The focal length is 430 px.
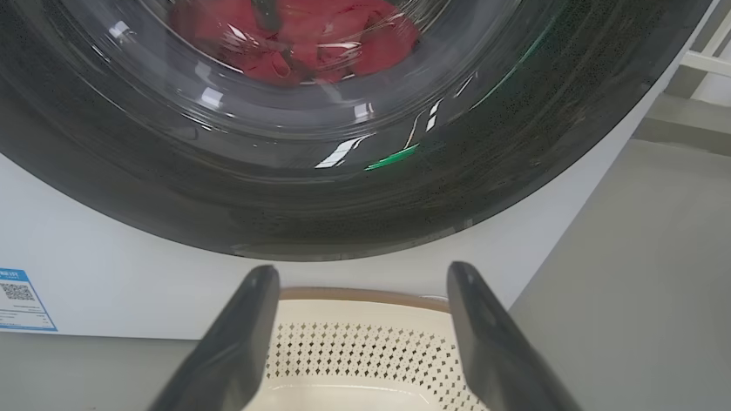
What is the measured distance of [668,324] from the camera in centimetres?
77.0

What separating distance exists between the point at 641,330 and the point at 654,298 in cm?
11.5

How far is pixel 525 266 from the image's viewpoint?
0.492 m

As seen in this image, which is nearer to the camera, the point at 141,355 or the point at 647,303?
the point at 141,355

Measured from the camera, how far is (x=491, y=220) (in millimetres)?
443

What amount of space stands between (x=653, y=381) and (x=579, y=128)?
0.577 m

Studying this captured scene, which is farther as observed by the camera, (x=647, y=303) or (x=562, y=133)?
(x=647, y=303)

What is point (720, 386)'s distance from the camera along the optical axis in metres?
0.682

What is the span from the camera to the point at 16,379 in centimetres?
44.9

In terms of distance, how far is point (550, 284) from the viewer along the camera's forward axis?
0.778m

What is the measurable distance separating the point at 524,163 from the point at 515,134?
0.025 metres

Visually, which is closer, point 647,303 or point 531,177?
point 531,177

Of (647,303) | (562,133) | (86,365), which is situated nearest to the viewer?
(562,133)

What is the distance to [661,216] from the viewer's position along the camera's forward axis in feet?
3.508

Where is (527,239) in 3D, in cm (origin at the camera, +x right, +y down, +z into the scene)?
(17.9, 3.7, 46.4)

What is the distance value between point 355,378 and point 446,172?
1.030 feet

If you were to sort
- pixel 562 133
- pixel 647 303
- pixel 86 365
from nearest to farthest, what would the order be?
pixel 562 133
pixel 86 365
pixel 647 303

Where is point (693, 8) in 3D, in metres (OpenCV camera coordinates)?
(0.196, -0.118, 0.254)

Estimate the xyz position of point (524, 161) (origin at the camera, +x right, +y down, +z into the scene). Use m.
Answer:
(0.124, -0.034, 0.333)

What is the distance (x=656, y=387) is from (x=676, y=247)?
458 mm

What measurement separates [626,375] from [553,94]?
573 mm

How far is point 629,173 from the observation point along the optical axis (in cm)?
118.9

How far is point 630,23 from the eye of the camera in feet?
0.890
